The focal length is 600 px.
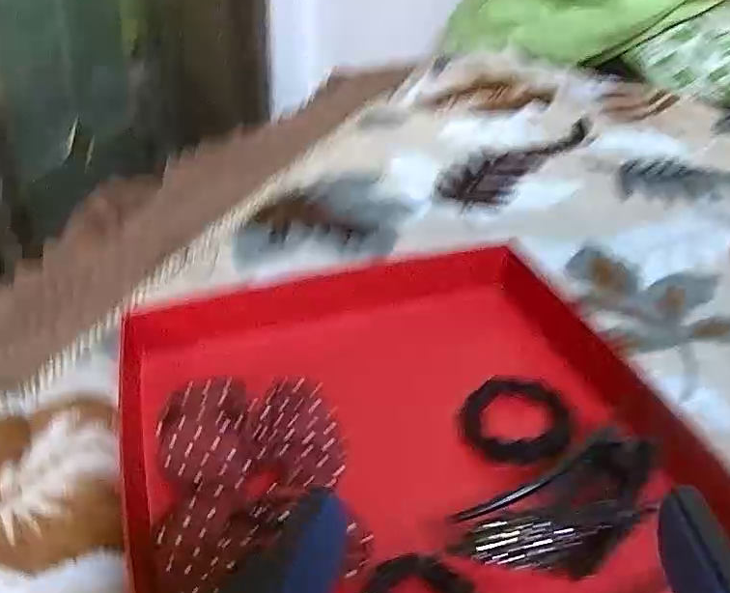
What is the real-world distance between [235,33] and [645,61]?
0.686 metres

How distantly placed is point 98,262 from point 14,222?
38.7cm

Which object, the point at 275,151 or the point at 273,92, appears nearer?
the point at 275,151

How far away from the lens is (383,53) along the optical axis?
102.0cm

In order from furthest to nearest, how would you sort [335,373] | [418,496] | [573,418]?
[335,373], [573,418], [418,496]

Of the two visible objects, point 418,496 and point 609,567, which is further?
point 418,496

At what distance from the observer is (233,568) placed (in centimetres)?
18.7

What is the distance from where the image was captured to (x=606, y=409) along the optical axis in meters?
0.279

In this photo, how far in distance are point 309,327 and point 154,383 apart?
9.5 centimetres

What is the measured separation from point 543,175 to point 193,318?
0.323 metres

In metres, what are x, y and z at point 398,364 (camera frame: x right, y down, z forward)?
(0.018, 0.036, 0.315)

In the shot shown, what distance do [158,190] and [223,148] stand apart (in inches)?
3.56

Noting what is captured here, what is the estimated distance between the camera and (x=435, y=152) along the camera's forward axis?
522mm

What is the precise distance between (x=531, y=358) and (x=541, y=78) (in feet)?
1.407

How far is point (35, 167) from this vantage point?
690 mm

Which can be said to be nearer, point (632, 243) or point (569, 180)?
point (632, 243)

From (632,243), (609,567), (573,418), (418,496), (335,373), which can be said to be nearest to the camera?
(609,567)

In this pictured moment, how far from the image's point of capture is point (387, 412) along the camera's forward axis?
0.942 feet

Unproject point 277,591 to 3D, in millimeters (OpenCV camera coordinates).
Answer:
(-15, 43, 80)

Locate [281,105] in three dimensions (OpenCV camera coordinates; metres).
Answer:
(-0.170, -0.359, 1.086)

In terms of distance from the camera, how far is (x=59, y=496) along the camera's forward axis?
0.755ft

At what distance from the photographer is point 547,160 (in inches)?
20.06

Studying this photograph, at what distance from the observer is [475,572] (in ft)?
0.683
